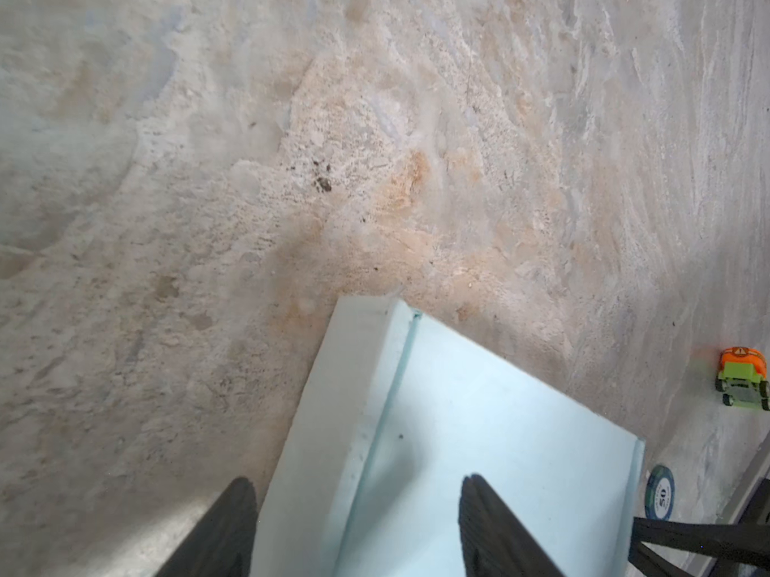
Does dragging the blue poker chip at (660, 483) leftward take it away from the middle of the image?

No.

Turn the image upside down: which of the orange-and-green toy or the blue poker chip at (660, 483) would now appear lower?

The orange-and-green toy.

